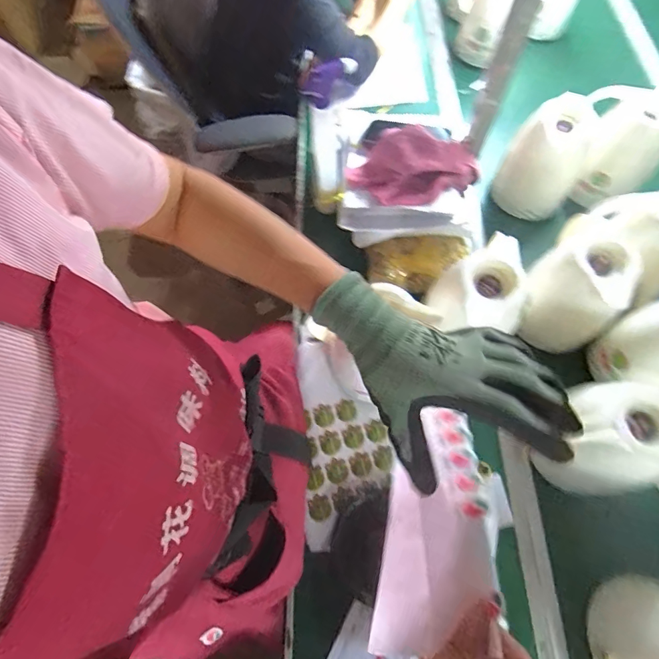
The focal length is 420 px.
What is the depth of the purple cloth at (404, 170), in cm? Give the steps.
Edge pixels: (345, 173), (479, 172)
True size ≈ 22.6 cm
Apparent size = √((479 − 345)² + (173 − 172)²) = 134 px
Depth = focal length × true size / apparent size = 420 × 22.6 / 134 = 70.8 cm
